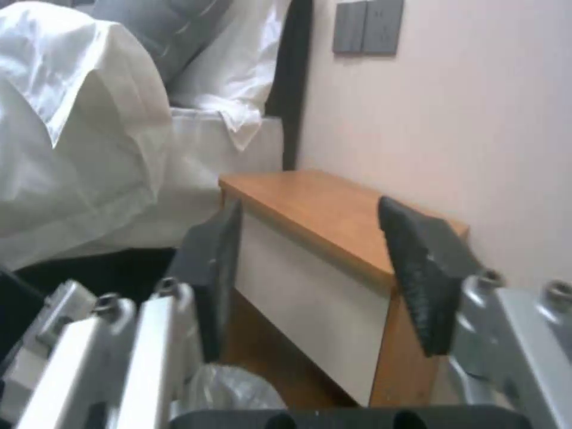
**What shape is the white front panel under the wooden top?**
The white front panel is rectangular.

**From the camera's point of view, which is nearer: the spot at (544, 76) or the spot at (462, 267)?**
the spot at (462, 267)

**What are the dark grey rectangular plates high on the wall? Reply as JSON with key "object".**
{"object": "wall switch and socket plates"}

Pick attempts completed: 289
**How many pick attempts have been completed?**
289 pick attempts

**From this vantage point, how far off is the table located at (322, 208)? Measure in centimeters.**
approx. 54.0 cm

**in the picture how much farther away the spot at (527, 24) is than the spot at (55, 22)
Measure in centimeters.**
approx. 21.5 cm

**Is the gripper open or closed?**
The gripper is open.

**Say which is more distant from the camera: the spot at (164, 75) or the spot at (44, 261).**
the spot at (164, 75)

